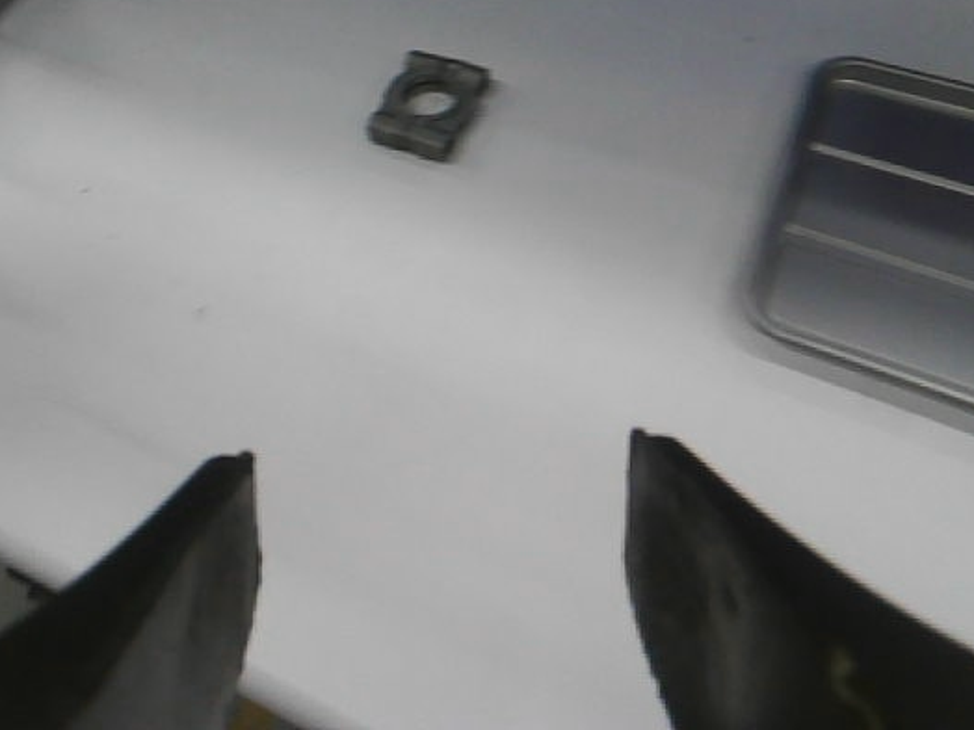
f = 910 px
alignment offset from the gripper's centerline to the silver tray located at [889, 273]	right by 17.1 centimetres, down by 5.2 centimetres
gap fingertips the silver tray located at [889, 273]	28.1 centimetres
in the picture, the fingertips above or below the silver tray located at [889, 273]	below
